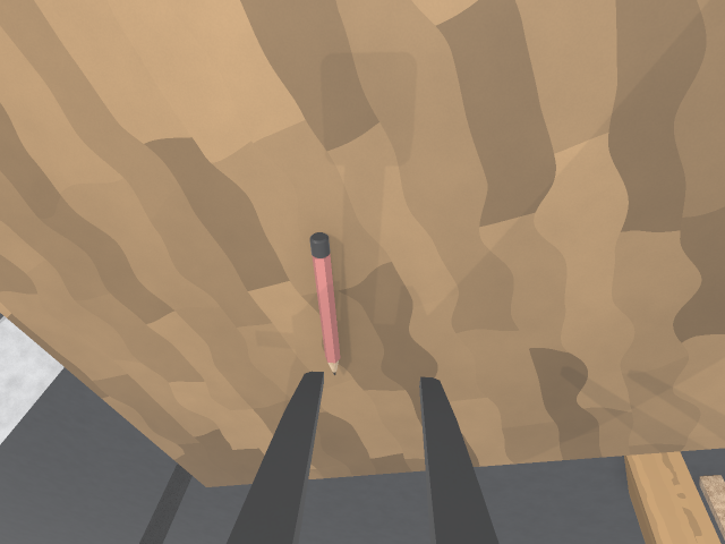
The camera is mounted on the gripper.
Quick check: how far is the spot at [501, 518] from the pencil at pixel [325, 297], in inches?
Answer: I'd say 85.0 in.
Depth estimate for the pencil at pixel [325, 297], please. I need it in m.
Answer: 0.244 m from the camera.
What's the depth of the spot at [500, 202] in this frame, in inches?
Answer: Its depth is about 8.0 in.
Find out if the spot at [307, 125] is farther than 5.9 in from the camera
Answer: yes
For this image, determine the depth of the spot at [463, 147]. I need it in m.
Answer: It's roughly 0.190 m from the lens.
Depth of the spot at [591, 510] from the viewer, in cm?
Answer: That's 184.1 cm.
